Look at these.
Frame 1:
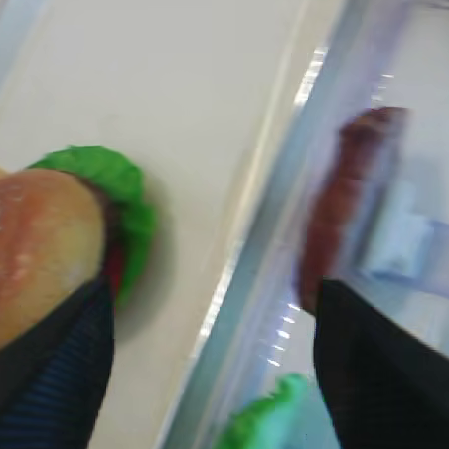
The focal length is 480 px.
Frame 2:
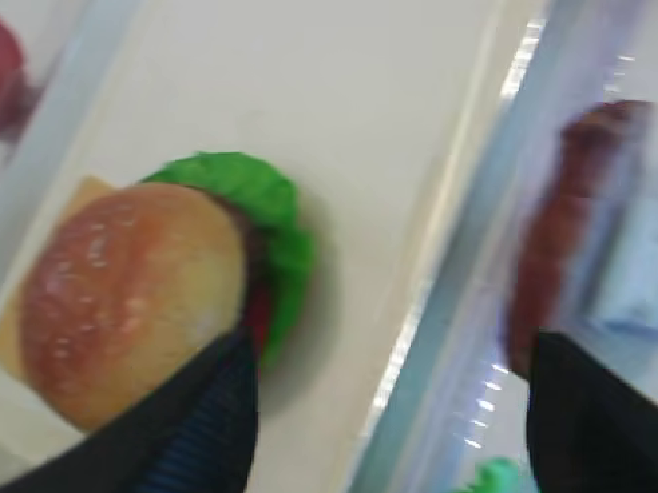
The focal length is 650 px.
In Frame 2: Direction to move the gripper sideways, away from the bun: right.
